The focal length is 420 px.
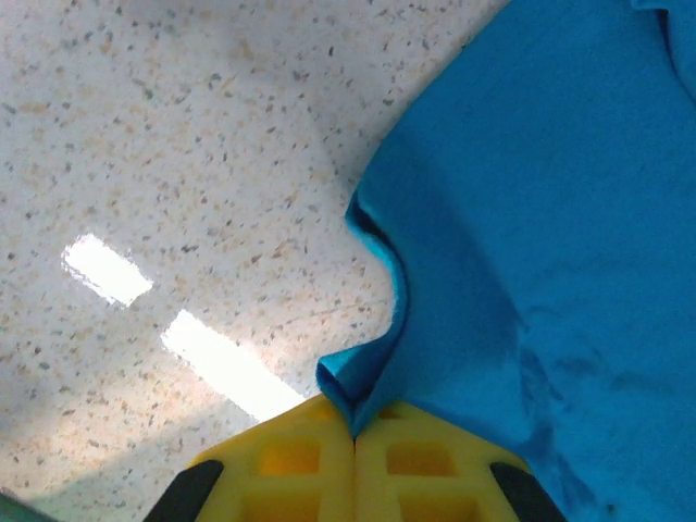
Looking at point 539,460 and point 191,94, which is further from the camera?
point 539,460

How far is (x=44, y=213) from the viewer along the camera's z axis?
15.5cm

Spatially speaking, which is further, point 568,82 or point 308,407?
point 568,82

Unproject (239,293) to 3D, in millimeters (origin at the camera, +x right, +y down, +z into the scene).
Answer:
(-45, 14, 177)

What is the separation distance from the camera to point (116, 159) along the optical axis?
0.155m

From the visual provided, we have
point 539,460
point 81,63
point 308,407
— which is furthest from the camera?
point 539,460

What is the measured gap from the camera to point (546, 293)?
20.2 centimetres

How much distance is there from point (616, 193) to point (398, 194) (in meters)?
0.105

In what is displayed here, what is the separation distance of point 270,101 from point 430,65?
64 mm

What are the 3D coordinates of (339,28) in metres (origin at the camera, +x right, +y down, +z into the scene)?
(-0.003, -0.086, 0.156)

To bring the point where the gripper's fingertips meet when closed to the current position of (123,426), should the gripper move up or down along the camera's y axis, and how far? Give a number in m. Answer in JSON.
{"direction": "down", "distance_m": 0.039}

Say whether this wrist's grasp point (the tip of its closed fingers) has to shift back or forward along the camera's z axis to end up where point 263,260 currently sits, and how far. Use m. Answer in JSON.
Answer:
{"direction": "forward", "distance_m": 0.082}

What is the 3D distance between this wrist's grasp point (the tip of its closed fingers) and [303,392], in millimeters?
108

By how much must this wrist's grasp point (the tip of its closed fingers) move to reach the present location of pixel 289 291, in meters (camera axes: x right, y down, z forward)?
(-0.026, -0.021, 0.088)

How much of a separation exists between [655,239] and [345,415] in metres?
0.199

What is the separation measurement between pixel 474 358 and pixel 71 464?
0.185m

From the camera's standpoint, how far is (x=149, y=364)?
178 mm

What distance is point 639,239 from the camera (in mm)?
202

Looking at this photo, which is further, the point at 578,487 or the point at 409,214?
the point at 578,487

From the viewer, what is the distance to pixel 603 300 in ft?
0.682

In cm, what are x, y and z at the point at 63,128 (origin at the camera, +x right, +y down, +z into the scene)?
(-10.1, -4.7, 14.9)

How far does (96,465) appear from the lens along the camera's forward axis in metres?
0.187

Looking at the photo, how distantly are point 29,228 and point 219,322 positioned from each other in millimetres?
78

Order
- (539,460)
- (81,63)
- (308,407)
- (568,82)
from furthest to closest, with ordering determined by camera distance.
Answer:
(539,460) > (568,82) > (81,63) > (308,407)

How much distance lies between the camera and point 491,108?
0.174 meters

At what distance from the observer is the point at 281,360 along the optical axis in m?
0.189

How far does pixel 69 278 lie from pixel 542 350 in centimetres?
21.4
